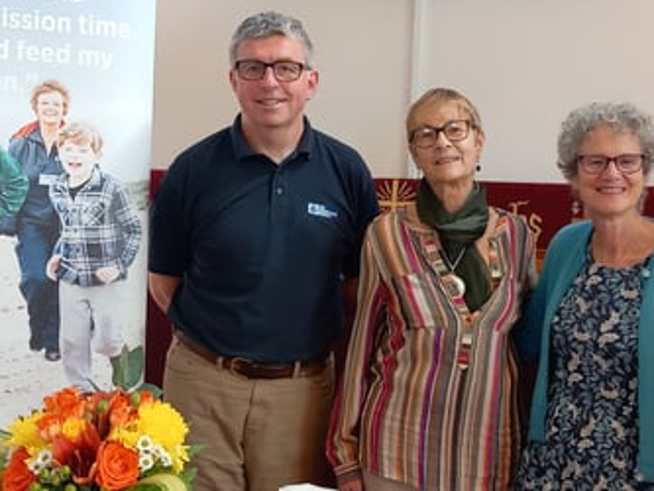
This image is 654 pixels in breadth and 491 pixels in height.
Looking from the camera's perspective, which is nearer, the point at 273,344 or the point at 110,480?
the point at 110,480

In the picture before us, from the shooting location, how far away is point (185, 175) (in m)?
2.18

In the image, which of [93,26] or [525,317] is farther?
[93,26]

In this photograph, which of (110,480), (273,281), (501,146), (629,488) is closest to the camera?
(110,480)

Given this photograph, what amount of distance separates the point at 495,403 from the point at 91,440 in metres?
0.85

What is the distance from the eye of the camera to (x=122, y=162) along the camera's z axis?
2.38 metres

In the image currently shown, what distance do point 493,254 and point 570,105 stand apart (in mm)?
1760

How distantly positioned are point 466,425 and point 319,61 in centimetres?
223

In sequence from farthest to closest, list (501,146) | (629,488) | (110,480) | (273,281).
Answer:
1. (501,146)
2. (273,281)
3. (629,488)
4. (110,480)

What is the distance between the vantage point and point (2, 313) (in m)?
2.33

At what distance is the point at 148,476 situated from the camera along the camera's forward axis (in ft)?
4.17

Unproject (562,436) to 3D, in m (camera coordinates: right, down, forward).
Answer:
(0.44, 0.36, 1.74)

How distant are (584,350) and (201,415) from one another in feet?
2.83

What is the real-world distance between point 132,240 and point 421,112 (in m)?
0.89

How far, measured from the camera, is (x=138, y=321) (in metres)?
2.42

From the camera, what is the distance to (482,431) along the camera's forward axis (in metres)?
1.80

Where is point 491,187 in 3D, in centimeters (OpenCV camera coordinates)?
(62, -22, 350)

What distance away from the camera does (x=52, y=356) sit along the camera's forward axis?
7.77 ft

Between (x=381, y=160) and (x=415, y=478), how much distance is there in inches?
80.1

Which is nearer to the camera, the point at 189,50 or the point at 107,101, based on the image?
the point at 107,101

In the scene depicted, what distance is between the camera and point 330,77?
3719 mm

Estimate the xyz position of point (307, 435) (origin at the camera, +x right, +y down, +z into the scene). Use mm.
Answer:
(-43, 427, 2113)

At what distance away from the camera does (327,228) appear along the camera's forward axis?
209 cm
